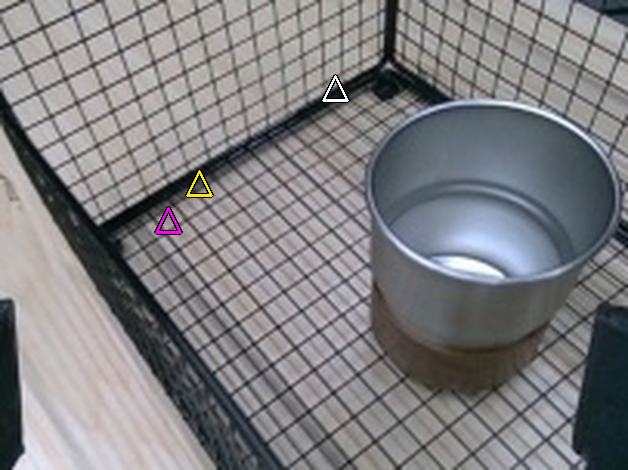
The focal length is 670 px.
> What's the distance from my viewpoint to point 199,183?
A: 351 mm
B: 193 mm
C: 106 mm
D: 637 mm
A
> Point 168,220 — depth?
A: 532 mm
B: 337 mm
B
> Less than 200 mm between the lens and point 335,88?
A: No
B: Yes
A
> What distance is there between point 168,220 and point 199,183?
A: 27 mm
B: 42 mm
A
